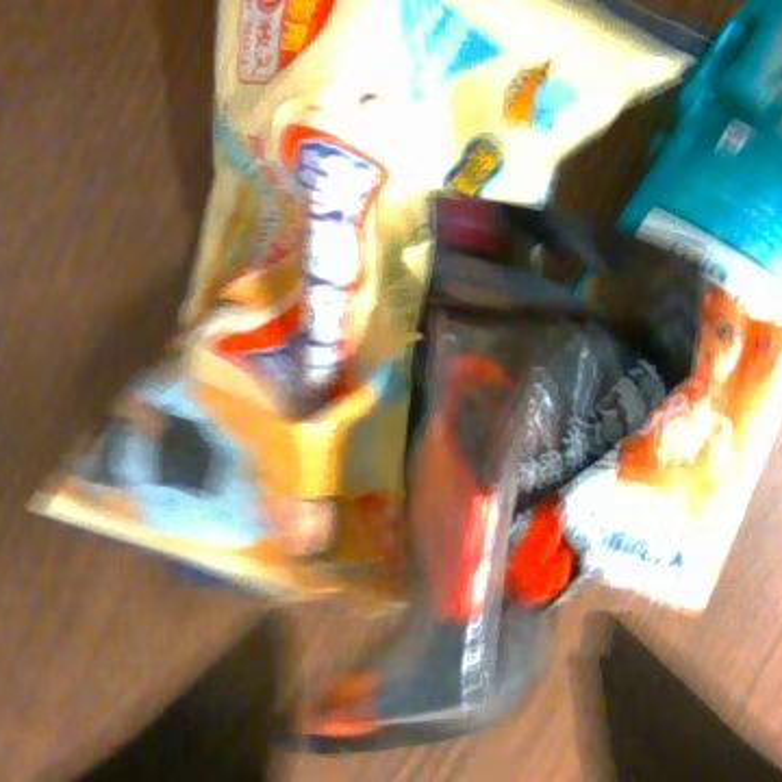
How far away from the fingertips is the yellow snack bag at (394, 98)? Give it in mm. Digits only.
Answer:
139
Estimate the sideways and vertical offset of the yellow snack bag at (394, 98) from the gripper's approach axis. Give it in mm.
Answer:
left by 11; up by 64
